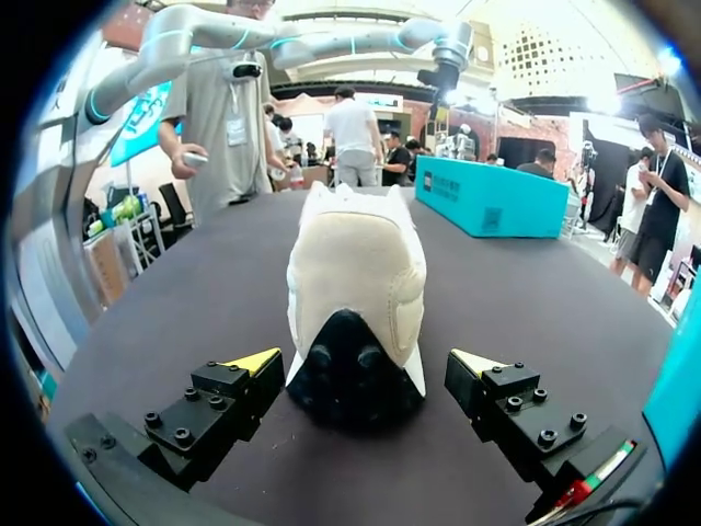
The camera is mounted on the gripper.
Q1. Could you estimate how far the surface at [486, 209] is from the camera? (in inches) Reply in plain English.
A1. The distance from the camera to the surface at [486, 209] is 15.0 in.

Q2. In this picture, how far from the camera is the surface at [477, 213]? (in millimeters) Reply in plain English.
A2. The surface at [477, 213] has a depth from the camera of 390 mm.

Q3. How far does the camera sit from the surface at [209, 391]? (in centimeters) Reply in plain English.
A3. Seen from the camera, the surface at [209, 391] lies at a depth of 6.1 cm.

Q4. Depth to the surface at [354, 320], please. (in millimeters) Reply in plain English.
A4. The surface at [354, 320] lies at roughly 88 mm from the camera.

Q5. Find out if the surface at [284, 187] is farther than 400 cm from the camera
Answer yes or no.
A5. No.

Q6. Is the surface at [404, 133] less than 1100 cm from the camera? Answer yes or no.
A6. Yes.

